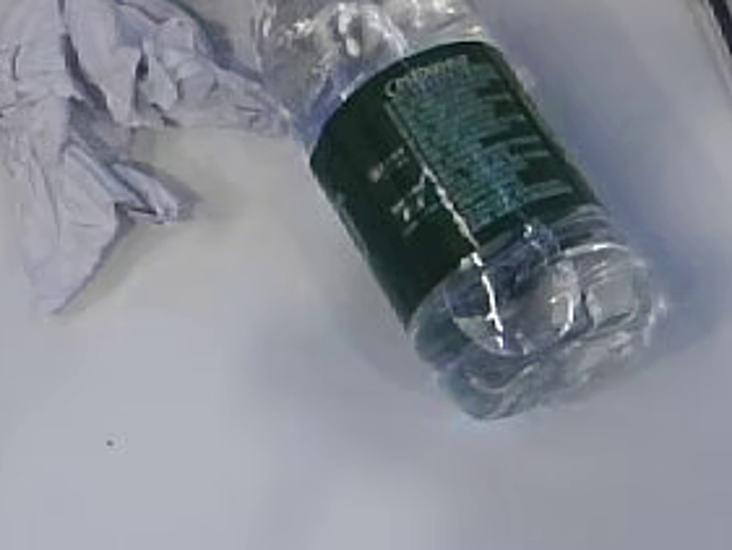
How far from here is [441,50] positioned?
1.063ft

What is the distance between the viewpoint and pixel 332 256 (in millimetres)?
377

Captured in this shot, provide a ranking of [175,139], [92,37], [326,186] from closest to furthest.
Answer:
[326,186] → [92,37] → [175,139]

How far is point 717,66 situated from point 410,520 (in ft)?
0.505

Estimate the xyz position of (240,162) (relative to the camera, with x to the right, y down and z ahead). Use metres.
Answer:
(-0.037, -0.034, 0.393)

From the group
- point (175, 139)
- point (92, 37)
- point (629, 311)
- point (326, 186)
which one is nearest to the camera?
point (629, 311)

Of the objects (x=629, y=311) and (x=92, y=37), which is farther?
(x=92, y=37)

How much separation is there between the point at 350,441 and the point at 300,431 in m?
0.015

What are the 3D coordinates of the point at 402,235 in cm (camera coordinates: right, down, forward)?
(0.9, -1.0, 31.5)

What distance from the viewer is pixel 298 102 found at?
0.342 metres

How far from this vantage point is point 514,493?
34.4cm

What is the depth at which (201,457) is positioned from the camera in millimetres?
373

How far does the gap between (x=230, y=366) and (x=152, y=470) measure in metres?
0.038

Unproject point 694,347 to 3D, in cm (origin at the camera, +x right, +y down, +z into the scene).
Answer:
(8.9, 2.0, 34.0)

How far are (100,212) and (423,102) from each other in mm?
111

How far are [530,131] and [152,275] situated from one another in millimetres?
133

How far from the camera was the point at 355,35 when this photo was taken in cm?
33.1

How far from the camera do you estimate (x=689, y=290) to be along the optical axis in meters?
0.345

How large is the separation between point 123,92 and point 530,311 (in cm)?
13.6

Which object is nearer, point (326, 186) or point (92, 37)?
point (326, 186)

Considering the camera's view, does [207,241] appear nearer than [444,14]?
No

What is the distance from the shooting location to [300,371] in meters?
0.371

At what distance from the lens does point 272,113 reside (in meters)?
0.374
